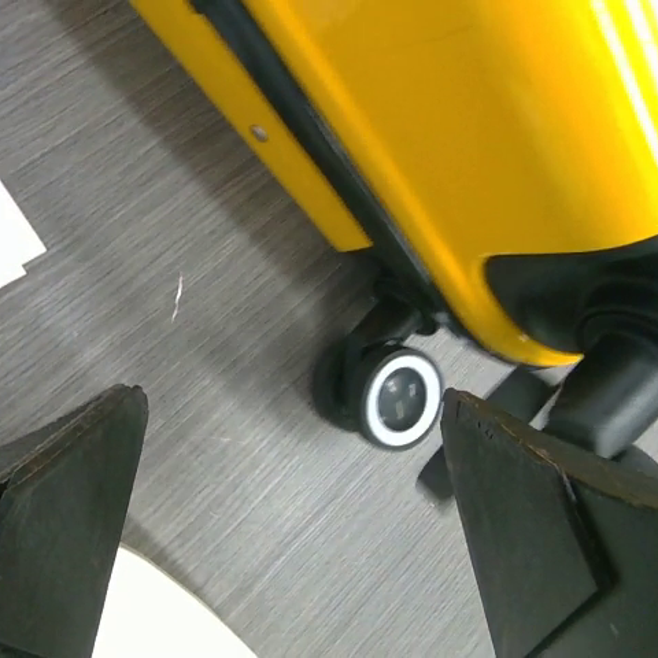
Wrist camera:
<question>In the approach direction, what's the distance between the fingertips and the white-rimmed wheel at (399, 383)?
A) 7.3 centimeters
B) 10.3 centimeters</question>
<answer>A)</answer>
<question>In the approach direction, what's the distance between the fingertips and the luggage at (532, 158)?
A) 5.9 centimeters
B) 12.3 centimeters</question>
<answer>A)</answer>
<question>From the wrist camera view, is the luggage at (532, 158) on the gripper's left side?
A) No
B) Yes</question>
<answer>A)</answer>
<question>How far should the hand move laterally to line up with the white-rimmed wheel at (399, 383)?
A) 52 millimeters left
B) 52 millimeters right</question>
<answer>B)</answer>
